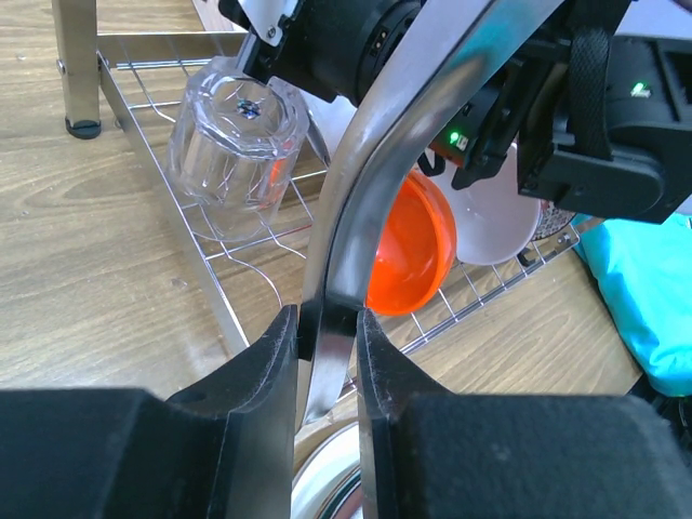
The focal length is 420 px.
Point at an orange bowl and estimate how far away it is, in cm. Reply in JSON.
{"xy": [416, 249], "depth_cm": 28.6}
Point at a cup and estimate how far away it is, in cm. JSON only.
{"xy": [241, 129], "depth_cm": 22.8}
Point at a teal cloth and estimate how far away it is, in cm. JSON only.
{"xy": [640, 262], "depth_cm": 55.6}
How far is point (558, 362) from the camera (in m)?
0.465
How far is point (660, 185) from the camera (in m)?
0.177
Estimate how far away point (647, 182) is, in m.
0.176
